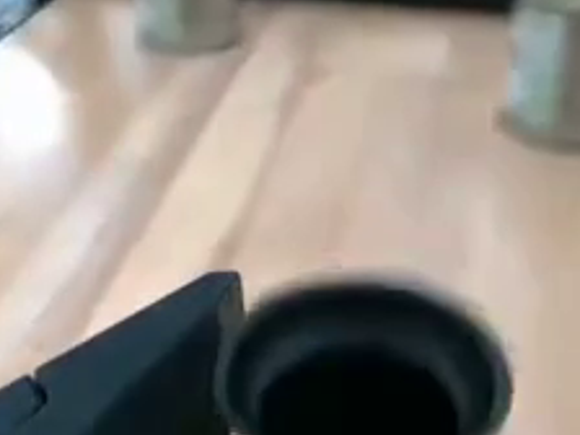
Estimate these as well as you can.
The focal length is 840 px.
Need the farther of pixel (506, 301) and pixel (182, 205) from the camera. Pixel (182, 205)
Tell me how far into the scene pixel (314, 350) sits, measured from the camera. 10.1 cm
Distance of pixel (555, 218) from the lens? 42.6 cm
